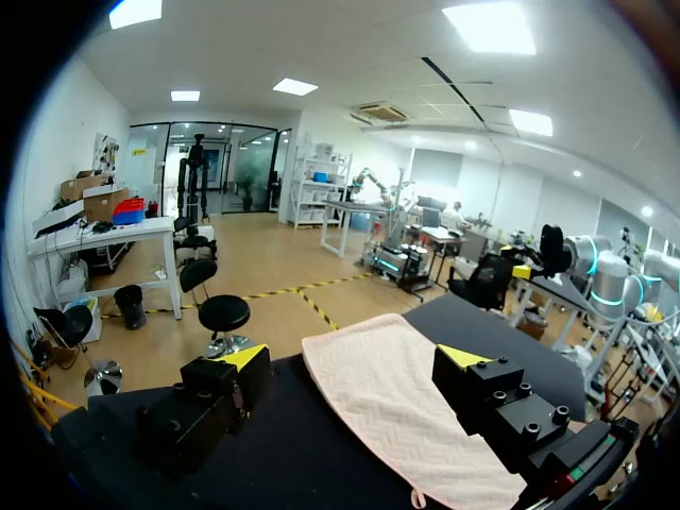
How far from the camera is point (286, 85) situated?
202.9 cm

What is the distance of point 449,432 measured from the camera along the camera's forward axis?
0.909 feet

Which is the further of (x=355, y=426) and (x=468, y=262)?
(x=468, y=262)

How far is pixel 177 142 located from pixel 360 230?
3.814 metres

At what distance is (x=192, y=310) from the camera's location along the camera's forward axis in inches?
55.07

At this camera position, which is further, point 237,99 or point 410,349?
point 237,99

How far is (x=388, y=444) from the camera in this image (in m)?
0.258

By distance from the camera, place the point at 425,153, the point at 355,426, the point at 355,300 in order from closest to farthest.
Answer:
the point at 355,426
the point at 355,300
the point at 425,153

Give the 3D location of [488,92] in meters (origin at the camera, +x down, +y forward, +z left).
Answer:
(-1.731, 1.458, -1.422)

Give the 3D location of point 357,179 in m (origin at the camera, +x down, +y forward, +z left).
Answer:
(-0.955, 2.444, -0.103)

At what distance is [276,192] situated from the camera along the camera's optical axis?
411.7cm

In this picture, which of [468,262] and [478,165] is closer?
[468,262]

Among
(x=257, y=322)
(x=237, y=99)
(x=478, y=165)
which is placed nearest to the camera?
(x=257, y=322)

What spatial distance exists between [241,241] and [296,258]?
87.7 centimetres

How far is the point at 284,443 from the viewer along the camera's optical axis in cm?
23.8

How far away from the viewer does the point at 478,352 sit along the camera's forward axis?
50.0cm

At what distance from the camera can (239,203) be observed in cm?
385.7

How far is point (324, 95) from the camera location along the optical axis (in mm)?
2433

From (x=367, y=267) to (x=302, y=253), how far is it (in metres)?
0.841

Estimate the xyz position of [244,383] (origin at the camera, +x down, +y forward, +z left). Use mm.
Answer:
(48, 74, 42)

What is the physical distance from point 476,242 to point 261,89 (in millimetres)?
3807

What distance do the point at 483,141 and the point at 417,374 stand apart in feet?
11.330

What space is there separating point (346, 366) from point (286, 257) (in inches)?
93.04
